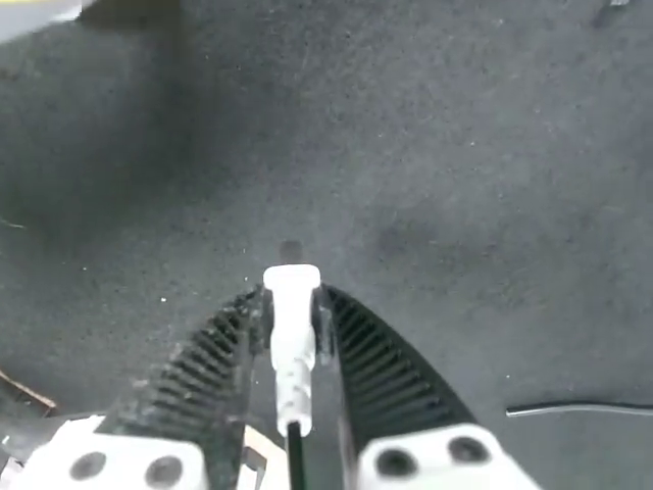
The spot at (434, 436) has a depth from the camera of 8.0 cm.
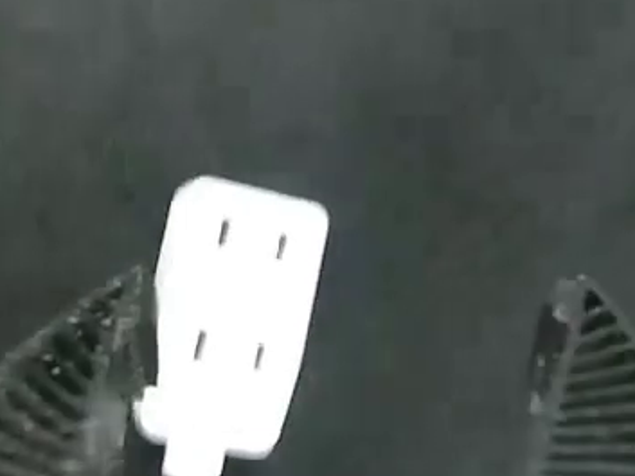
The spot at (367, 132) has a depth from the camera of 18.4 cm.
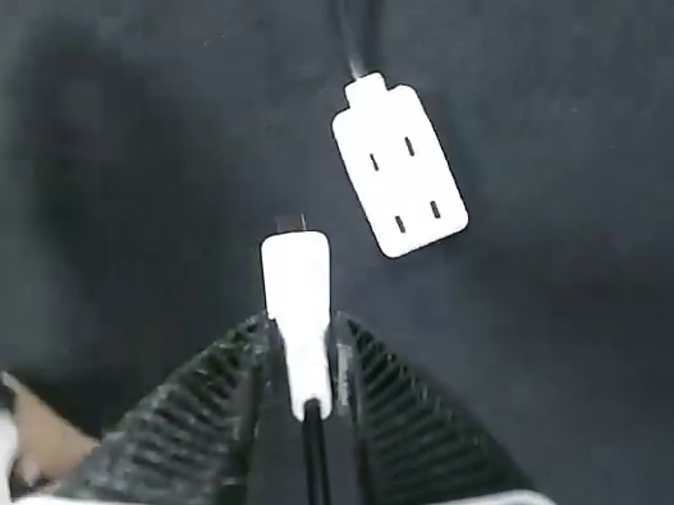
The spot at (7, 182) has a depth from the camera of 22.4 cm.
